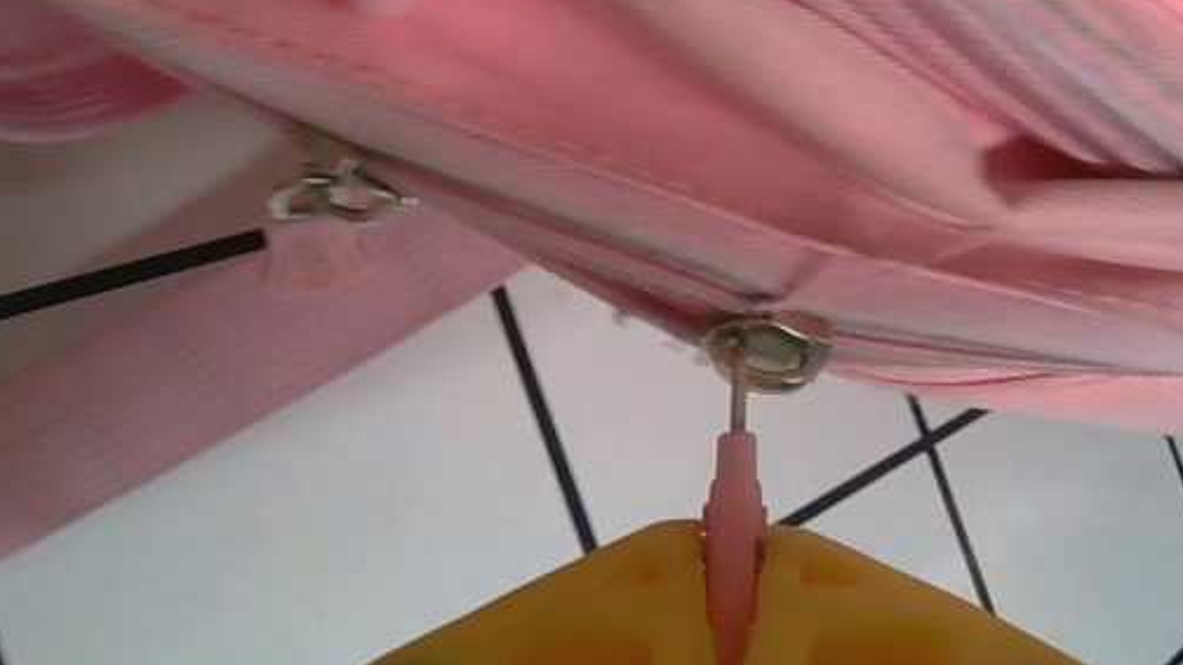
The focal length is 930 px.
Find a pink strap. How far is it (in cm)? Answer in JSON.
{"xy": [85, 424], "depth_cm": 15.7}
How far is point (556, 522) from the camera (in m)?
0.20
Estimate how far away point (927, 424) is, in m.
0.25
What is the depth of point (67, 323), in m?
0.16
